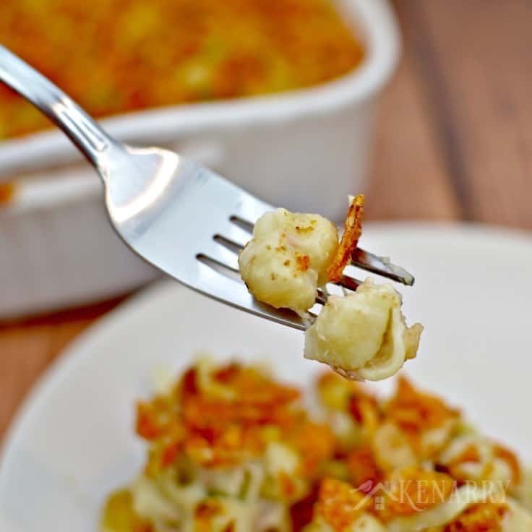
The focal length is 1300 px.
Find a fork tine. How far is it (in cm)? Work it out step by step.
Location: (241, 297)
Endpoints: (198, 268), (305, 329)
Span in the image = sqrt((305 - 198)^2 + (329 - 268)^2) = 123 px
Physical span ≈ 2.6 cm
Distance from the camera = focal length * physical span / span in the image = 1300 * 2.6 / 123 = 27.5 cm
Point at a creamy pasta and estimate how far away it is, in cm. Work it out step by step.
Location: (363, 334)
Endpoints: (305, 340), (422, 328)
Span in the image = sqrt((422 - 305)^2 + (340 - 328)^2) = 118 px
Physical span ≈ 2.2 cm
Distance from the camera = focal length * physical span / span in the image = 1300 * 2.2 / 118 = 24.2 cm
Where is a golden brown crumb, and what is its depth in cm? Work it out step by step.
Location: (348, 239)
Endpoints: (333, 282), (362, 194)
Span in the image = sqrt((362 - 333)^2 + (282 - 194)^2) = 93 px
Physical span ≈ 1.8 cm
Distance from the camera = focal length * physical span / span in the image = 1300 * 1.8 / 93 = 25.2 cm
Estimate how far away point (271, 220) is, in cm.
25.7
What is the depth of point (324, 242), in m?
0.26
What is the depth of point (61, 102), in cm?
28.6
